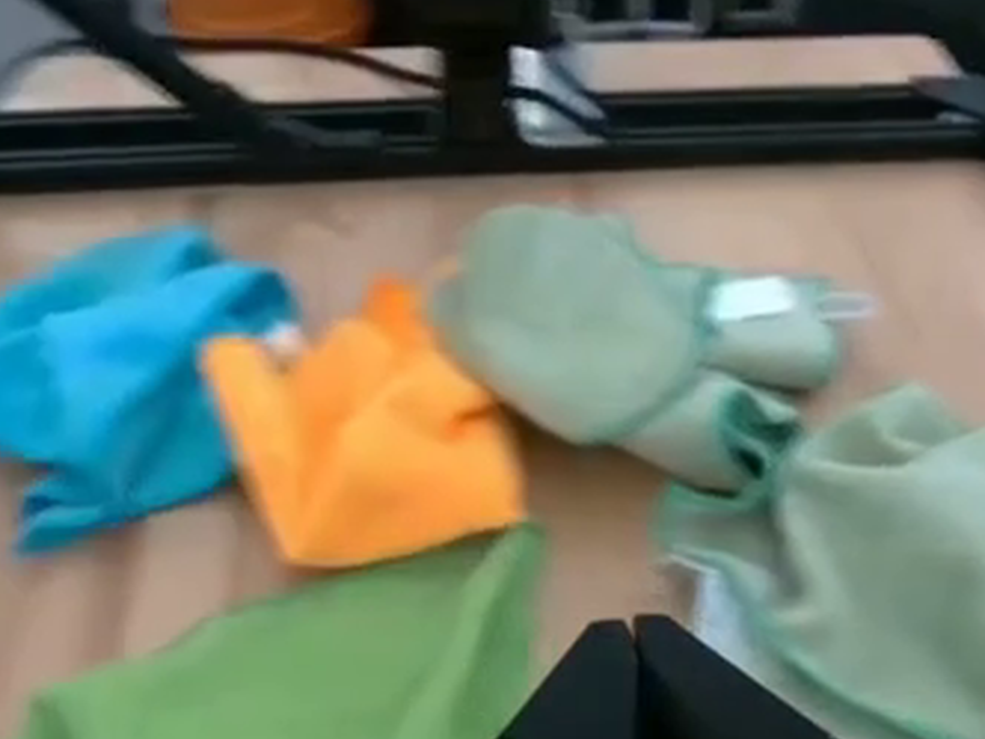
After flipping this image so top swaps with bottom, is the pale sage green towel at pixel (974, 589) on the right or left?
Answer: right
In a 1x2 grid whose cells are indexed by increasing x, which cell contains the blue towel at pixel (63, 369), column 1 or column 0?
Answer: column 0
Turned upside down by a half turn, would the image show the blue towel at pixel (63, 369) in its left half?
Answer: no
